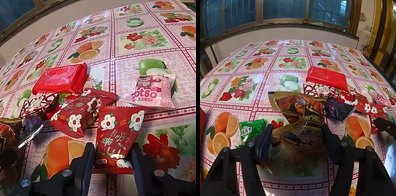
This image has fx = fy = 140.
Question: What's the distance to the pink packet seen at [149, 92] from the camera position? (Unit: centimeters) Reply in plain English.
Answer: About 12.9 cm from the camera.

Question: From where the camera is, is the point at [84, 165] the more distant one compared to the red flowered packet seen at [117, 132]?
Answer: No

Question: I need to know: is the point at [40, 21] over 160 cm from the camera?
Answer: No

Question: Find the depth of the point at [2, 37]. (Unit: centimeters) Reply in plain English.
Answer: Depth: 123.3 cm.

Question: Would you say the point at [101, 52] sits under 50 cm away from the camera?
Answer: Yes

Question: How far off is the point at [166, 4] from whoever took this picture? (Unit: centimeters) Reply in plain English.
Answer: The camera is 36.2 cm from the point at [166, 4].

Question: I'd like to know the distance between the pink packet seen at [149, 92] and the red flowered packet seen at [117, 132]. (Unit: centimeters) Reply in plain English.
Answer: Just about 5.1 cm.

